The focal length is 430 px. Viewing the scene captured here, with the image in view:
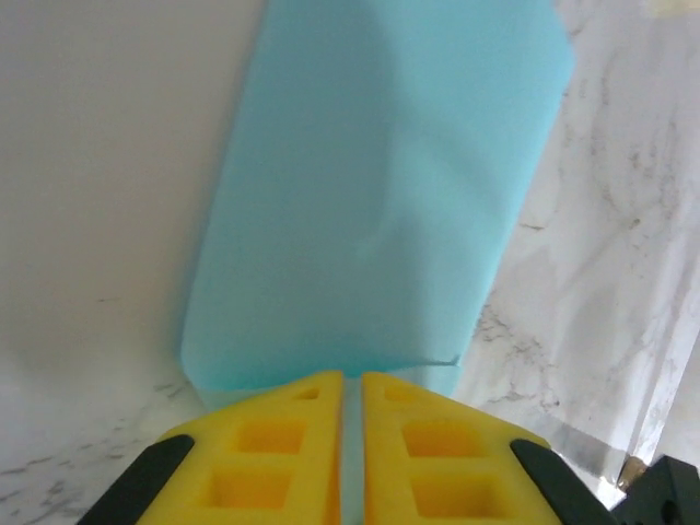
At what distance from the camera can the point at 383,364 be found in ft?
0.378

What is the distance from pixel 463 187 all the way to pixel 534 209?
4.6 cm

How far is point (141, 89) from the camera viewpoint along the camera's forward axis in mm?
60

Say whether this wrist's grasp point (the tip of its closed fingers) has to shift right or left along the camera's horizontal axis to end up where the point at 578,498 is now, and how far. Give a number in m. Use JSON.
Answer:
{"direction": "right", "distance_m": 0.027}

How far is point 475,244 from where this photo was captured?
0.129 meters

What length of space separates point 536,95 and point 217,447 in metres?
0.129

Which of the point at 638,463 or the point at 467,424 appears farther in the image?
the point at 638,463

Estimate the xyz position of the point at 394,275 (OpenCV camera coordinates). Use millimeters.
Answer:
(12, 4, 108)

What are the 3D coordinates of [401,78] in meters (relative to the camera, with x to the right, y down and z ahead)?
(0.012, -0.039, 0.092)

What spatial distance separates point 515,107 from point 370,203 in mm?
61

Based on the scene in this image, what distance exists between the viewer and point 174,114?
0.064 m

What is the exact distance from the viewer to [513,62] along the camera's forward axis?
118mm

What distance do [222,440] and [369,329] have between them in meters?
0.051

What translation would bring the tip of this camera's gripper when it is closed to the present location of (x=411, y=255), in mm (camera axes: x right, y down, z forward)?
(15, -31, 16)

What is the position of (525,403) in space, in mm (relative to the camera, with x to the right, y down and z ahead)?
(81, 65, 195)

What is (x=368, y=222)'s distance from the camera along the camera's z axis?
0.319ft

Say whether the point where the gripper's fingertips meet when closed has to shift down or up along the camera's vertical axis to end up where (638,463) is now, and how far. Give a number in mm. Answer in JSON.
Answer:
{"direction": "down", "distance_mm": 172}

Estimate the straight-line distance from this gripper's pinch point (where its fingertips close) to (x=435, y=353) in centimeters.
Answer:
4.4

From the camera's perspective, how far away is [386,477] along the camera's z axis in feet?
0.180

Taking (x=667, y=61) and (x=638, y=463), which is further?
(x=638, y=463)

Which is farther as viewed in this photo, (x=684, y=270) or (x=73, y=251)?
(x=684, y=270)

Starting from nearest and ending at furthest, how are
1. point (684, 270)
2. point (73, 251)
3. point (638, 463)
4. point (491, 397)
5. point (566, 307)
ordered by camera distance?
1. point (73, 251)
2. point (491, 397)
3. point (566, 307)
4. point (684, 270)
5. point (638, 463)

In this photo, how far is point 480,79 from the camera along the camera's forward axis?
11.0 cm

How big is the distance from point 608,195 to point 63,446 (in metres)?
0.215

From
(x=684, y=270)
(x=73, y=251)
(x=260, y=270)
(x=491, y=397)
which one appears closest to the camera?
(x=73, y=251)

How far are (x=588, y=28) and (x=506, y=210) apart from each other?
0.068 meters

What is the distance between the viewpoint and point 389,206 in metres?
0.101
